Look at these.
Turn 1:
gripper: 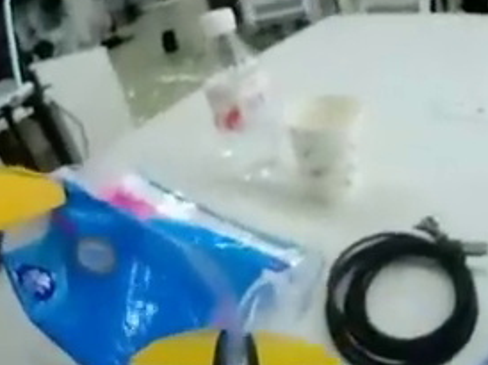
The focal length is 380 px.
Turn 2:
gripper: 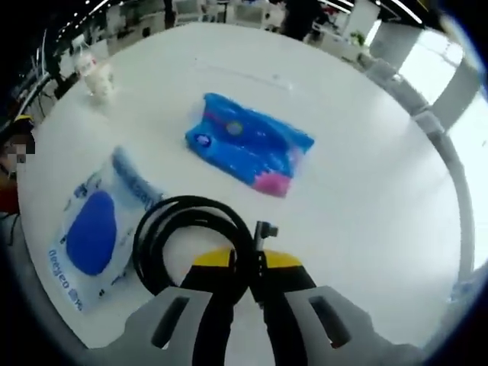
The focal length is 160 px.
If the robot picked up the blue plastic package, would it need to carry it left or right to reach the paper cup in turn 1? Right.
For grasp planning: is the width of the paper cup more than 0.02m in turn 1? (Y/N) Y.
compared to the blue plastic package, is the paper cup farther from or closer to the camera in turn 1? Farther.
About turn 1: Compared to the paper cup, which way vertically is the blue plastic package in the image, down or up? Down.
